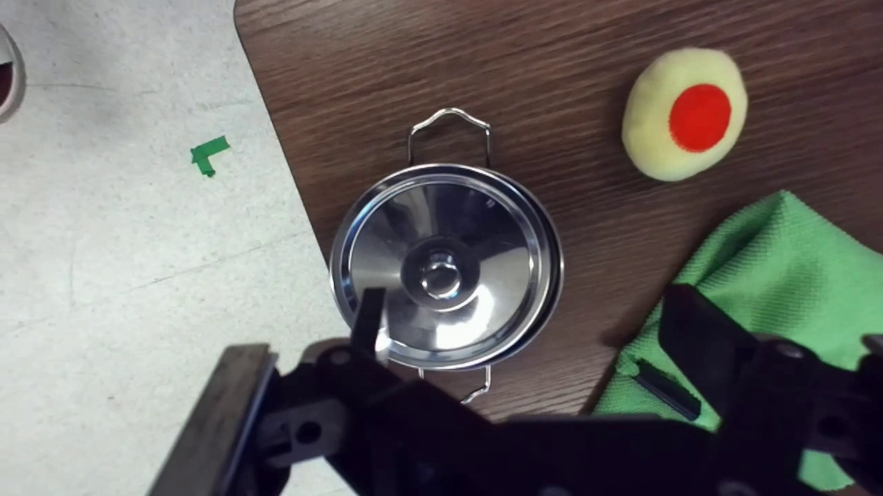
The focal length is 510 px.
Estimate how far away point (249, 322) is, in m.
1.008
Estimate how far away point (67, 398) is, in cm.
106.6
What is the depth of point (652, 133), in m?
0.204
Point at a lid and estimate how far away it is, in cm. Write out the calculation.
Location: (445, 240)
Edges: (386, 179), (504, 350)
Apparent span = √((504 − 386)² + (350 − 179)²) = 208 px
True span ≈ 9.1 cm
Distance from the camera = focal length × true span ÷ apparent span = 510 × 9.1 ÷ 208 = 22.3 cm
